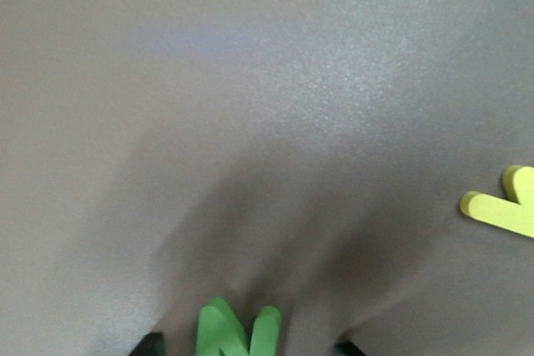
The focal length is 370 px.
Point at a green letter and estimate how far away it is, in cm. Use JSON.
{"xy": [222, 336], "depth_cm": 13.6}
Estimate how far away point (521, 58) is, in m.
0.116
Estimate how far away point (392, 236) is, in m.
0.130
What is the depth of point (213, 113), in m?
0.129
